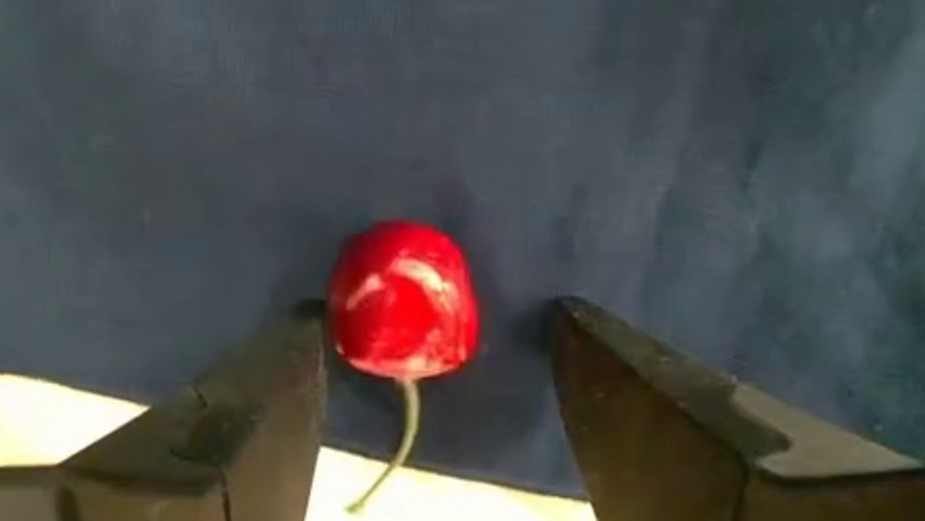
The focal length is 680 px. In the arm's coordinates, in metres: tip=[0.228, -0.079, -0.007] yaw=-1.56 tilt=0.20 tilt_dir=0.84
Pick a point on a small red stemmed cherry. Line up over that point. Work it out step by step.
Small red stemmed cherry: pixel (405, 301)
Spot straight below the gripper: (450, 326)
Offset right in the image: about -0.006 m
Offset up in the image: about 0.007 m
Image right, in the arm's axes = (cos(yaw), sin(yaw)) = (cos(-1.56), sin(-1.56)) = (0.011, -1.000)
Image up, in the arm's axes = (-sin(yaw), cos(yaw)) = (1.000, 0.011)
Move = offset right * image right + offset up * image up = -0.006 * (0.011, -1.000) + 0.007 * (1.000, 0.011) = (0.007, 0.006) m
New position = tip + move = (0.228, -0.079) + (0.007, 0.006) = (0.235, -0.073) m
Distance to move = sqrt(0.007^2 + 0.006^2) = 0.009 m
Lined up already (within 0.02 m)? 0.009 < 0.02, so yes
